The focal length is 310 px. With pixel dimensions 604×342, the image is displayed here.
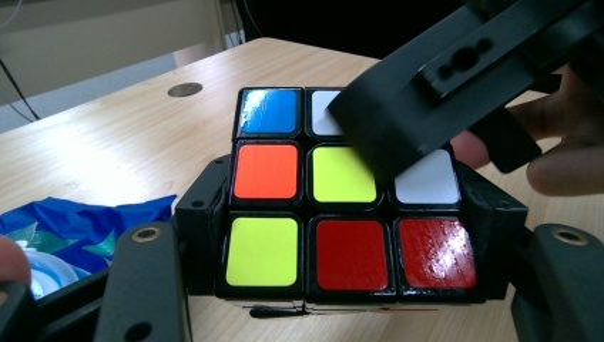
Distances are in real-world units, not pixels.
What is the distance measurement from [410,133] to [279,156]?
3.8 centimetres

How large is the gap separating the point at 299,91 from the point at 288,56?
0.47 metres

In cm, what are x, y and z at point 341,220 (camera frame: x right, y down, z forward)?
(1.0, 1.3, 7.8)

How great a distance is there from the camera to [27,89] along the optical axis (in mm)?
1221

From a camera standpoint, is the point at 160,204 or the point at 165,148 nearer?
the point at 160,204

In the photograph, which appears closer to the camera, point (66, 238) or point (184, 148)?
point (66, 238)

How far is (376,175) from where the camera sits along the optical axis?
0.265 ft

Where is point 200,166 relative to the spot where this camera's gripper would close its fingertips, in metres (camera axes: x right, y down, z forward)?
(-0.107, -0.011, 0.184)

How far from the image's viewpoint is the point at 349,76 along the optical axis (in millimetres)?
451

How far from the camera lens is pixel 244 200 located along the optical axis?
3.15 inches

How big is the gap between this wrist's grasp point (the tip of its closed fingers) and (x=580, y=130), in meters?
0.10

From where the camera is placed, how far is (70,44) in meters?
1.27

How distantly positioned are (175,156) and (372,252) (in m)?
0.28

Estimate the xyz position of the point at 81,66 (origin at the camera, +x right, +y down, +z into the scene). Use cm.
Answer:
(-94.9, -45.2, 133.0)

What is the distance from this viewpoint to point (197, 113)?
0.38 metres

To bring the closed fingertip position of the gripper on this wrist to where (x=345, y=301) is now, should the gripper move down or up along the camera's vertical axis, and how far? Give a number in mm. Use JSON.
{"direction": "down", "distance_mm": 23}

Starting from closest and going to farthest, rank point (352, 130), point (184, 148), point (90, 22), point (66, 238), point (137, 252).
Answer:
point (137, 252), point (352, 130), point (66, 238), point (184, 148), point (90, 22)

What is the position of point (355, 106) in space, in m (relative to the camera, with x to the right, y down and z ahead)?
(0.017, -0.020, 0.096)

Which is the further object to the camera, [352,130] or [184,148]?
[184,148]

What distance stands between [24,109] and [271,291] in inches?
65.21

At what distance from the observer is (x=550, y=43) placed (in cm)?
8.4

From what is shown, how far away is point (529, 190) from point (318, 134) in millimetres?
247

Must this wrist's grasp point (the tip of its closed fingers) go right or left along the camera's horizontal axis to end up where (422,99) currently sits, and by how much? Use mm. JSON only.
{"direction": "right", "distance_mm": 25}

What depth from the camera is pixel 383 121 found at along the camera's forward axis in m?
0.09

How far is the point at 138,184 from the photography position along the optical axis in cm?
27.8

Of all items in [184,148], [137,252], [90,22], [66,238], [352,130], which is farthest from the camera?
[90,22]

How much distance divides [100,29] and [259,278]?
164.7 centimetres
